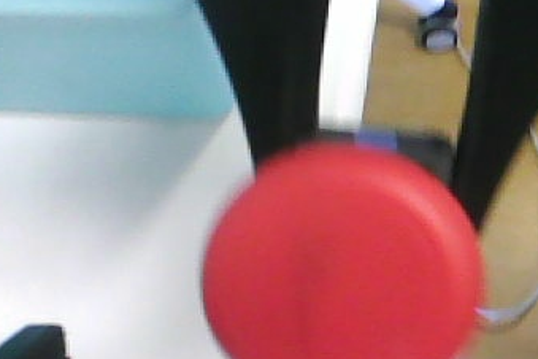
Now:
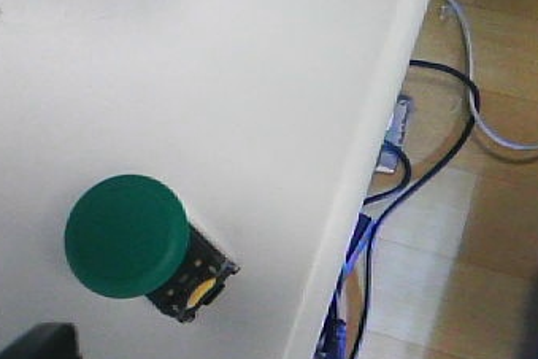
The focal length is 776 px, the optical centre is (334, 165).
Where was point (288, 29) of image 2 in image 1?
hidden
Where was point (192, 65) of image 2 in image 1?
[135, 330]
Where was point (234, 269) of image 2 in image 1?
out of view
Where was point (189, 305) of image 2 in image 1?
out of view
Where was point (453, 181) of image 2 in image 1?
out of view
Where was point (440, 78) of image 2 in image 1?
hidden
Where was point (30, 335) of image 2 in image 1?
on the gripper
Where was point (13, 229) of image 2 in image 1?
out of view
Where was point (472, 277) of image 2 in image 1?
out of view
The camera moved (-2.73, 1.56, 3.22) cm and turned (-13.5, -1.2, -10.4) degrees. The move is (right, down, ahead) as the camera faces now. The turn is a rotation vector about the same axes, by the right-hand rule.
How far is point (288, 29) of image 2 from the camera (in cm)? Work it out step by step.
In image 1: hidden, so can't triangulate
Estimated depth: about 33.1 cm
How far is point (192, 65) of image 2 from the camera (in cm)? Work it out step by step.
In image 1: (135, 330)
Lens distortion: small
Corrected for the turn = (135, 330) rotated by (13.5, 1.2, 10.4) degrees = (146, 109)
Parallax in x = 146 - 192 = -46 px
Pixels from centre = 146 - 334 = -188 px
Depth = (focal length * move right - pixels from centre * move ahead) / parallax = (776 * (-2.73) - (-188) * 3.22) / (-46) = (-2118.48 - (-605.36)) / (-46) = -1513.12 / (-46) = 32.9 cm
